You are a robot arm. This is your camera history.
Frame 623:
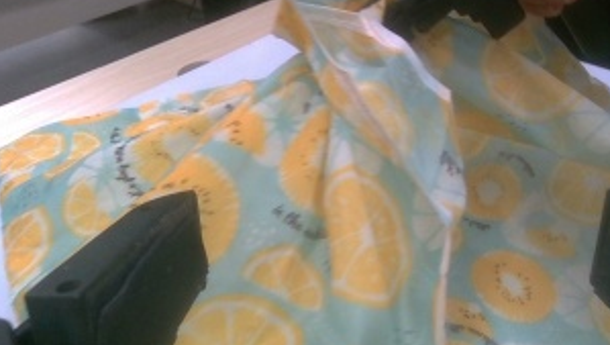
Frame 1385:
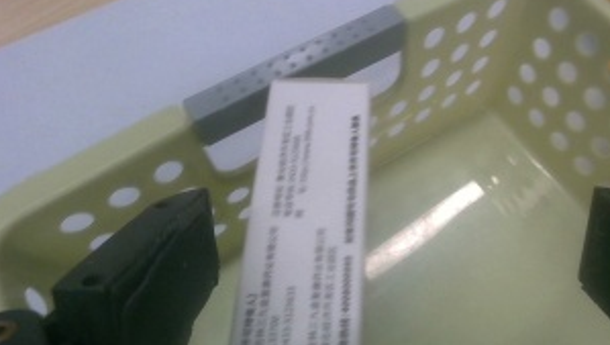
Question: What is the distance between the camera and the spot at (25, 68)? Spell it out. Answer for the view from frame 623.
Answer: One hundred sixty-two centimetres.

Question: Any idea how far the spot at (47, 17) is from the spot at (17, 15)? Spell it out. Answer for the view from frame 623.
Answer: Eight centimetres.

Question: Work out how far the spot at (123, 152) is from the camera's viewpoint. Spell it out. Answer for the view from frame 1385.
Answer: Fourteen centimetres.

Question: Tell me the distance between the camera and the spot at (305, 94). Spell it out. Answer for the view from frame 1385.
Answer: Thirteen centimetres.

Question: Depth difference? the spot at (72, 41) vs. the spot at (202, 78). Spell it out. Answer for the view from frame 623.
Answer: One hundred thirty-six centimetres.

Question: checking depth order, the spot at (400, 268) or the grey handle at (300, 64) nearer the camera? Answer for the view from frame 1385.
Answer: The grey handle at (300, 64).

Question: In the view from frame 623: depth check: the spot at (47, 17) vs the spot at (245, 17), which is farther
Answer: The spot at (47, 17).

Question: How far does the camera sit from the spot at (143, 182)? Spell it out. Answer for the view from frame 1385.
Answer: Fifteen centimetres.

